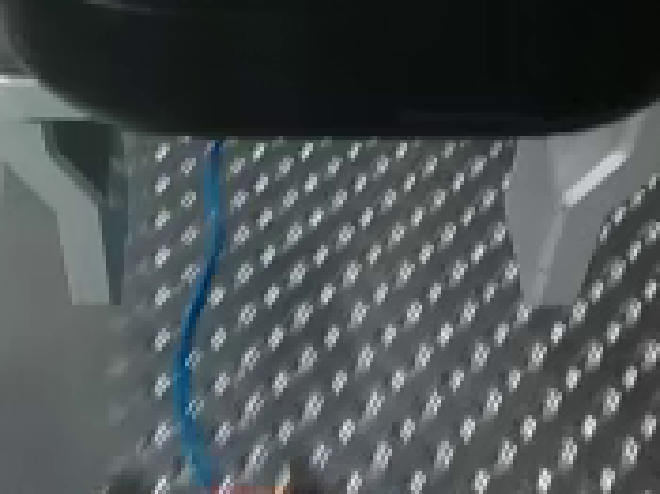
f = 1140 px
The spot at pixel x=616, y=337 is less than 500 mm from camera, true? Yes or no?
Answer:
Yes.
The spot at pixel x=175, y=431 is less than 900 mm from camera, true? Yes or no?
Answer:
Yes.
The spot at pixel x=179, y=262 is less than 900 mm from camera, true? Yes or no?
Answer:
Yes.
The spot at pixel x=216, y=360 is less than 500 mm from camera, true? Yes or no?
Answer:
Yes.
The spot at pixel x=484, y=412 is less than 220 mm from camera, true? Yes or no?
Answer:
No.
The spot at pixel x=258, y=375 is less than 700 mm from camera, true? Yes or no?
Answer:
Yes.
